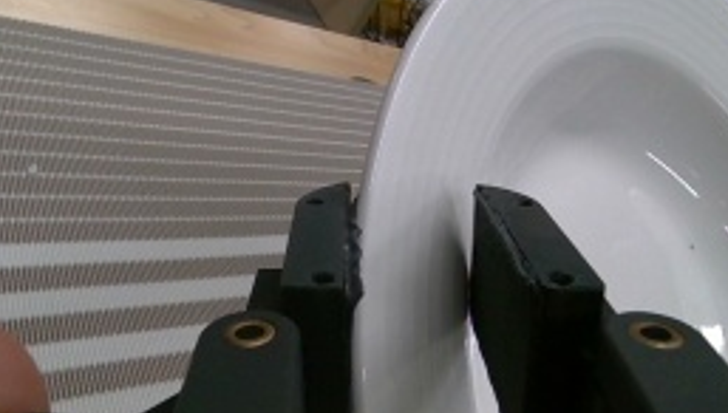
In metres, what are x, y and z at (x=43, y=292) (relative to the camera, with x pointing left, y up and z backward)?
(0.121, -0.033, -0.230)

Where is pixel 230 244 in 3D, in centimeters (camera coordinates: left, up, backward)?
(6.5, -1.9, -29.9)

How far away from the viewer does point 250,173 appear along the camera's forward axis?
34.3cm

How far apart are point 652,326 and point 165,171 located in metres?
0.27

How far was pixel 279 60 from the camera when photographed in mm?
445

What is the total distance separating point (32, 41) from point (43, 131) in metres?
0.07

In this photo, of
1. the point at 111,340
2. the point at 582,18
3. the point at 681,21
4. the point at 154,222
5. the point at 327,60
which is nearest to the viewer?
the point at 582,18

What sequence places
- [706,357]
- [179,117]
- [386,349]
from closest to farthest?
1. [706,357]
2. [386,349]
3. [179,117]

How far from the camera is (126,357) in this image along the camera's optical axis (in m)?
0.23

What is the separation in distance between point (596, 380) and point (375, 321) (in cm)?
3.0

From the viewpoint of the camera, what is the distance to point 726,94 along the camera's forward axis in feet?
0.60

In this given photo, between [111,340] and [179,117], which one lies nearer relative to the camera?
[111,340]

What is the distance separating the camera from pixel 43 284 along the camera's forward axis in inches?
9.15

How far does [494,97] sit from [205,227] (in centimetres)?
20.5

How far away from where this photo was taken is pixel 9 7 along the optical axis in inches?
12.92

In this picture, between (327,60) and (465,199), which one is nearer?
(465,199)

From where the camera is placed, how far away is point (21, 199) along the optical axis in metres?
0.25

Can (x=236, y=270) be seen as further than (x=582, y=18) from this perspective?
Yes

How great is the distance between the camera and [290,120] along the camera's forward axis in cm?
40.0

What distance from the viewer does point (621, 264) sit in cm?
17.5

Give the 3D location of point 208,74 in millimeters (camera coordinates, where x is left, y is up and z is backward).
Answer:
(98, 83, -385)

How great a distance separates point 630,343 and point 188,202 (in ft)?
0.86

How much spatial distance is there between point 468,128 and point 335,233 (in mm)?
39
